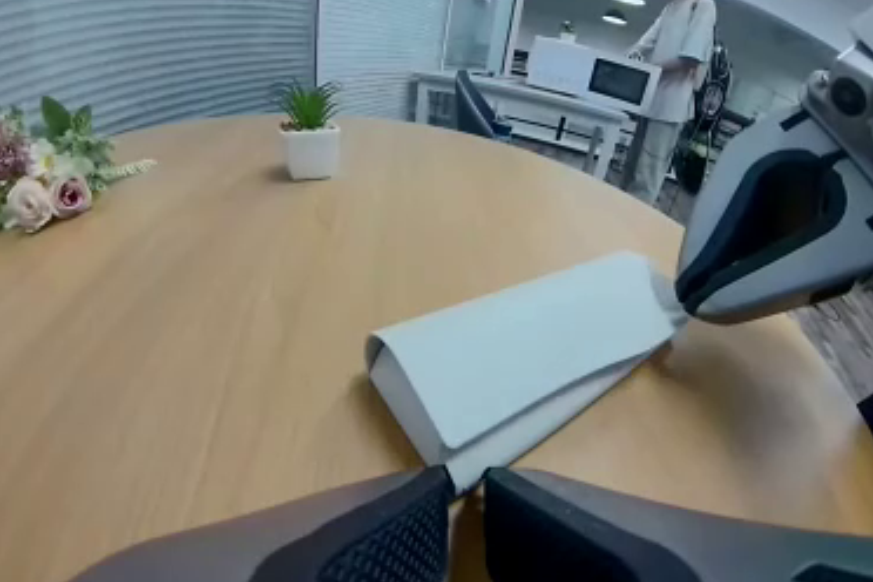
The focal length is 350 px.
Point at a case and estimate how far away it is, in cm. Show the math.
Pixel: (522, 362)
Opposite edges: (495, 292), (574, 417)
Size in the image = sqrt((574 - 495)^2 + (417 - 292)^2) = 148 px
Physical size: about 6.1 cm
Depth = focal length * physical size / size in the image = 350 * 6.1 / 148 = 14.4 cm
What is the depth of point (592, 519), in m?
0.074
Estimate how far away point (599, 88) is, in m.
1.550
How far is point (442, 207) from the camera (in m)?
0.295
